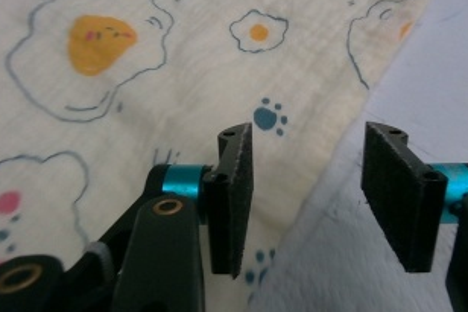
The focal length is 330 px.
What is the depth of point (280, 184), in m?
0.120
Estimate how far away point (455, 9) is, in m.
0.176
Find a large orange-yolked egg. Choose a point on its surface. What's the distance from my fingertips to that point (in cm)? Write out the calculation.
Where the fingertips would meet: pixel (300, 157), depth: about 11.2 cm
Large orange-yolked egg: pixel (98, 43), depth: about 15.5 cm
Forward = object depth - fingertip depth = 15.5 - 11.2 = 4.3 cm
Right of the fingertips: about -9.2 cm
Down from the fingertips: about -5.1 cm
Distance = sqrt(forward^2 + right^2 + down^2) = sqrt(4.3^2 + (-9.2)^2 + (-5.1)^2) = 11.4 cm
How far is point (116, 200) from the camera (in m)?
0.115
